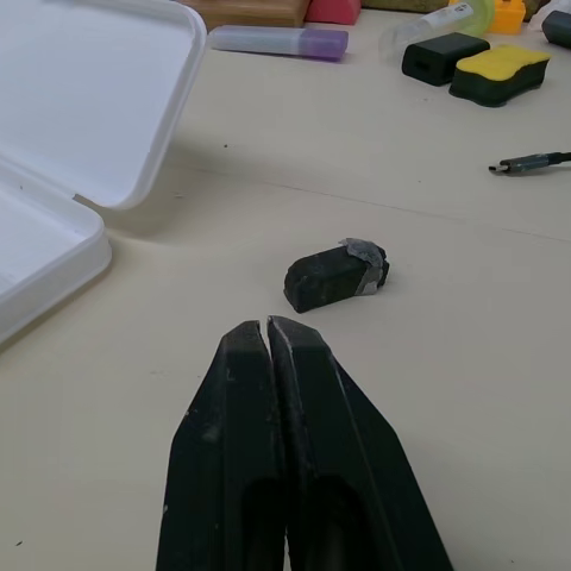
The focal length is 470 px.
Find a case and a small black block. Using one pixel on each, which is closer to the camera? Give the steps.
Case: pixel (1, 177), depth ≈ 24.2 cm
Small black block: pixel (336, 273), depth ≈ 18.4 cm
Compare the depths: 18.4 < 24.2
Closer: small black block
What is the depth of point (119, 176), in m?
0.21
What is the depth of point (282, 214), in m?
0.23
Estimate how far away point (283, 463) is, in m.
0.06
